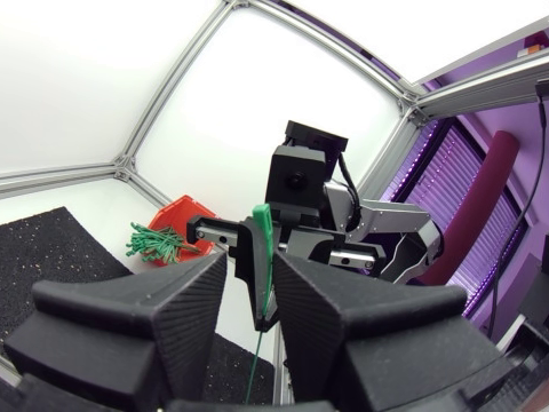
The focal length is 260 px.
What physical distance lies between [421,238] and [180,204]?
582mm

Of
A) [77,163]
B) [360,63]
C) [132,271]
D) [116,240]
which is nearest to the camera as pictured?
[132,271]

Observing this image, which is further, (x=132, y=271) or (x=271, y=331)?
(x=271, y=331)

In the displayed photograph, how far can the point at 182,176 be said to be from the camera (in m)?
0.817

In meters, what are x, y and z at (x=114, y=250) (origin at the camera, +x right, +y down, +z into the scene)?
(-0.350, 0.105, 0.492)

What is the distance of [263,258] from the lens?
0.525 feet

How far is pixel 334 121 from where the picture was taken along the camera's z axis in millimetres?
768

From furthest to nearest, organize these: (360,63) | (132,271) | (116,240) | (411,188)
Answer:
(411,188)
(360,63)
(116,240)
(132,271)

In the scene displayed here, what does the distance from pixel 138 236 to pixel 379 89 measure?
79.9 cm

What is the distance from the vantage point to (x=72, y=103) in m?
0.426

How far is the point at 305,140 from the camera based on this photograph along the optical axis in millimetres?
245

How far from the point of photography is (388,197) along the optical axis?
2510mm

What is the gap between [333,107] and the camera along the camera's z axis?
0.758m

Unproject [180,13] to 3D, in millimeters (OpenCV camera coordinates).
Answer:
(-252, -537, 542)

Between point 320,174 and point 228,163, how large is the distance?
640 millimetres

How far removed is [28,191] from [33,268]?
23.6 cm

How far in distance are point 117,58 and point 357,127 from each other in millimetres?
718

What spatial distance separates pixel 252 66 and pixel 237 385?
842mm

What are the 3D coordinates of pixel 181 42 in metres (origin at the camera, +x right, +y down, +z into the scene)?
(-0.283, -0.510, 0.658)

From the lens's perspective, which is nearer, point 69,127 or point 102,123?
point 69,127

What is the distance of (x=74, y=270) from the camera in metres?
0.349

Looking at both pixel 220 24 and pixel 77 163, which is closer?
pixel 77 163

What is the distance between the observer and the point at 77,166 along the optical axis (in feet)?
1.857
